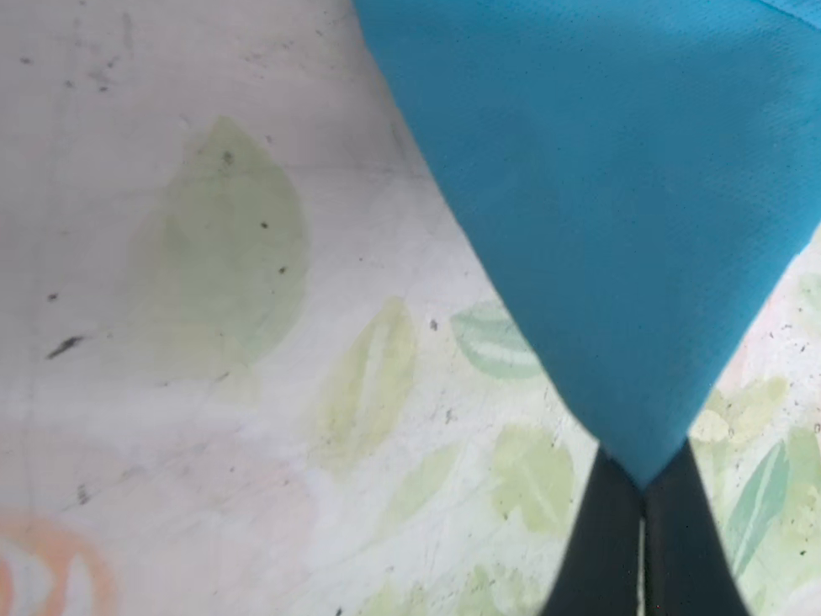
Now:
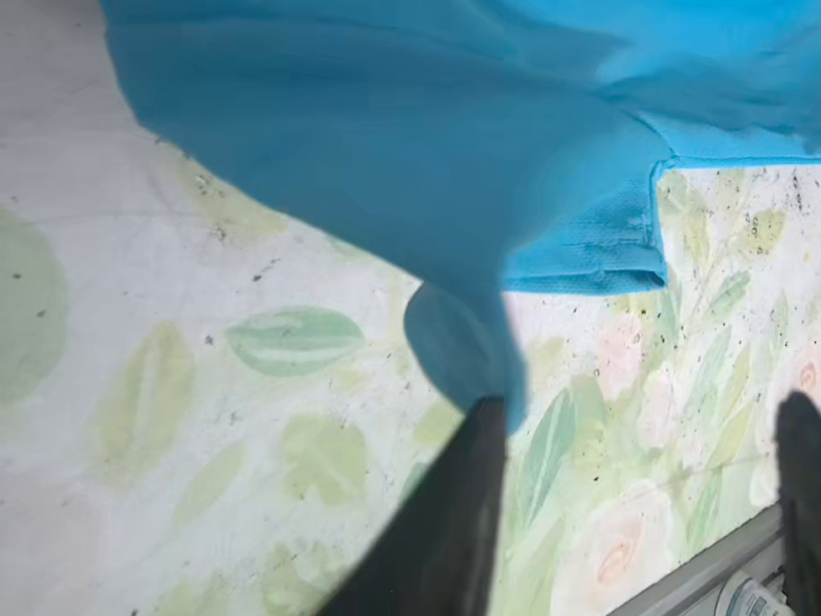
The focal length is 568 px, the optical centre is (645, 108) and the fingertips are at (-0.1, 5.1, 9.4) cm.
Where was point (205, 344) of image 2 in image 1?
[430, 329]
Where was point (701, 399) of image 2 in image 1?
out of view
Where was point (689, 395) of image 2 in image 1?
out of view
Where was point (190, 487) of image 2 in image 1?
[402, 486]
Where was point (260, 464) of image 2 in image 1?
[470, 472]
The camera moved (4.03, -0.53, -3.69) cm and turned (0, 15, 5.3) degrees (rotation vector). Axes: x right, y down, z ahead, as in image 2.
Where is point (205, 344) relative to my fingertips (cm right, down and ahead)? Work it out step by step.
Same point in image 1: (430, 329)
Lens distortion: small
Without the rotation = (430, 329) rotated by (0, -15, -5.3) degrees = (263, 390)
Parallax in x = 263 − 205 = 58 px
Pixels from centre = 263 − 645 = -382 px
Depth = (focal length × move right − pixels from centre × move ahead) ÷ parallax = (568 × 4.03 − (-382) × (-3.69)) ÷ 58 = (2289.04 − 1409.58) ÷ 58 = 879.46 ÷ 58 = 15.2 cm
Right of the camera ≈ -11.8 cm
Down from the camera ≈ 5.9 cm
Offset = (right, down, depth) − fingertips = (-11.8, 5.9, 15.2) − (-0.1, 5.1, 9.4) = (-11.7, 0.8, 5.8) cm
Would closing now pinch that exact spot? no
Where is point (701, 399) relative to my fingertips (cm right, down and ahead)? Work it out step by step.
Same point in image 1: out of view, so can't triangulate
Depth ≈ 32.9 cm
Right of the camera ≈ 3.2 cm
Down from the camera ≈ 15.8 cm
Offset = (right, down, depth) − fingertips = (3.2, 15.8, 32.9) − (-0.1, 5.1, 9.4) = (3.3, 10.7, 23.5) cm
Would closing now pinch that exact spot? no
